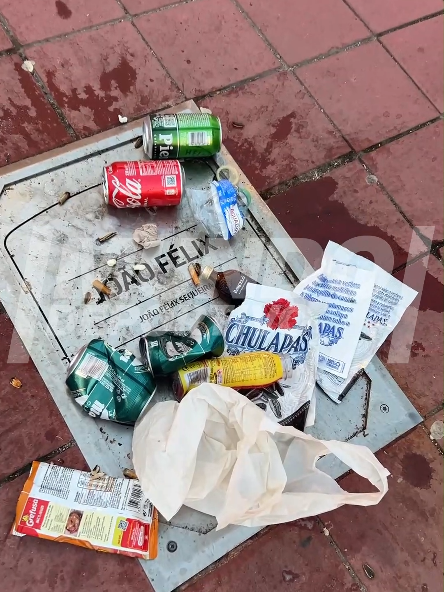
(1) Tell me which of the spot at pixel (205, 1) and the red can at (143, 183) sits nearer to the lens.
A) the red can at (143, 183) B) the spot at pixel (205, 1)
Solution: A
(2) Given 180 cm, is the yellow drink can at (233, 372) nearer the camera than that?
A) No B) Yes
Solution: B
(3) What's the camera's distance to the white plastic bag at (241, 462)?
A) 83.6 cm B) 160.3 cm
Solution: A
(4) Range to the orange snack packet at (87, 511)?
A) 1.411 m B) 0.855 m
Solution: B
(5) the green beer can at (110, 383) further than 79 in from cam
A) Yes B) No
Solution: B
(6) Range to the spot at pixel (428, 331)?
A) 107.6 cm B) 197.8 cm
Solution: A
